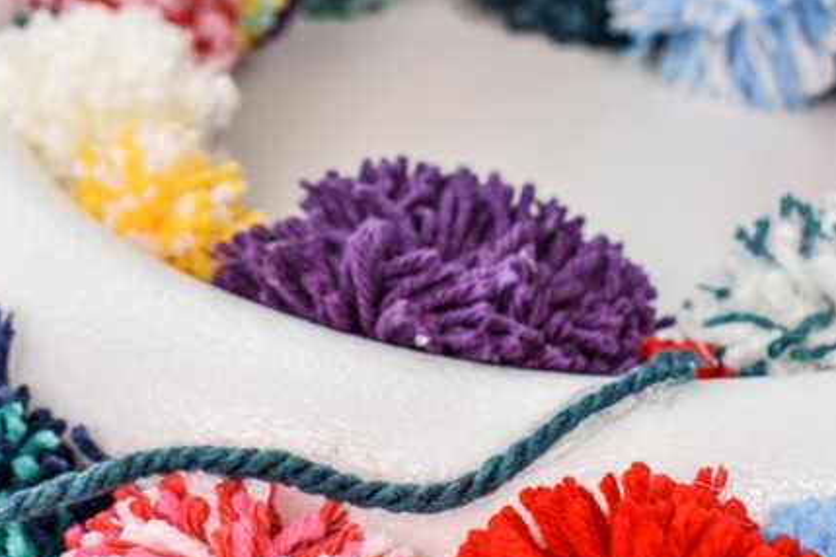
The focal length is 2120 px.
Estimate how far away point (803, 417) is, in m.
0.404
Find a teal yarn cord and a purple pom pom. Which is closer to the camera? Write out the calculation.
Teal yarn cord: pixel (129, 462), depth ≈ 40.0 cm
Purple pom pom: pixel (449, 271), depth ≈ 44.3 cm
Compare the depths: 40.0 < 44.3
Closer: teal yarn cord
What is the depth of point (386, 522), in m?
0.405
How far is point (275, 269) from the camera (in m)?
0.451
